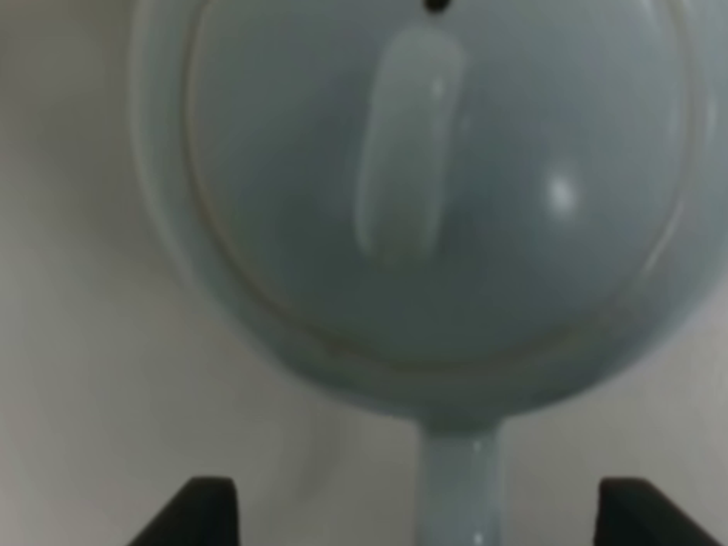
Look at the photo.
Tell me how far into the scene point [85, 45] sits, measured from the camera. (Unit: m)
approx. 0.17 m
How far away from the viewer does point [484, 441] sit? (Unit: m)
approx. 0.17 m
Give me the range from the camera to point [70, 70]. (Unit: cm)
approx. 17 cm
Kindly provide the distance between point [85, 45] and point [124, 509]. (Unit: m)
approx. 0.09 m
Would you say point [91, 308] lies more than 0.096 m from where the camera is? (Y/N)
Y
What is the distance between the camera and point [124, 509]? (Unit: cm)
approx. 19 cm
